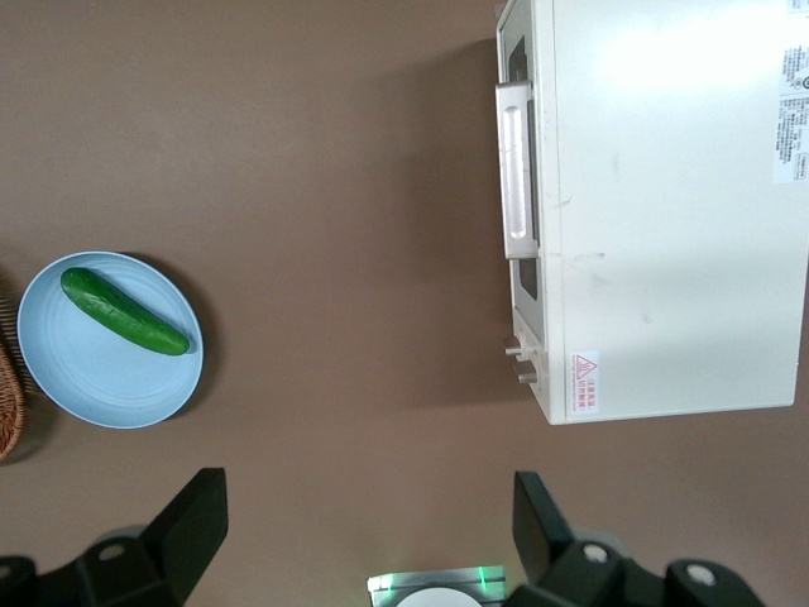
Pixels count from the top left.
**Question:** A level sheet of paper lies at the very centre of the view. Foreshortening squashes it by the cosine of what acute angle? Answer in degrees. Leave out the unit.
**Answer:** 14

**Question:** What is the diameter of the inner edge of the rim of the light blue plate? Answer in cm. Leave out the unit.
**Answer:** 20.2

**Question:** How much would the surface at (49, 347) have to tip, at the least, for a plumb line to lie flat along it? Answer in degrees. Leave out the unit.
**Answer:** 72

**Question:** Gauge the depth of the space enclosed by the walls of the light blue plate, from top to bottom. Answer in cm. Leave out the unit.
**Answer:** 1.7

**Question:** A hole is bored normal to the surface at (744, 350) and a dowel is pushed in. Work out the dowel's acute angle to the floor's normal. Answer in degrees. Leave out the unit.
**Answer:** 1

